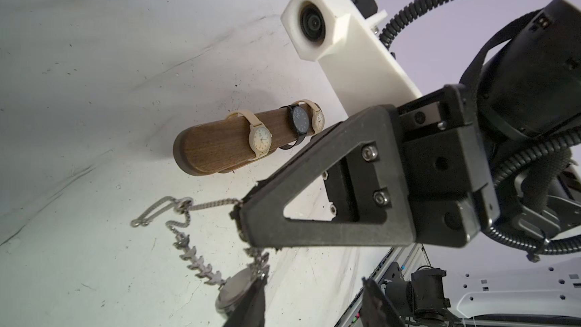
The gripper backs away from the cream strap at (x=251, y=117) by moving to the right.
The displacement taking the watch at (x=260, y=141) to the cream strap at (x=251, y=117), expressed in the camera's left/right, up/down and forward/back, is 0.010 m to the left, 0.027 m up and 0.001 m back.
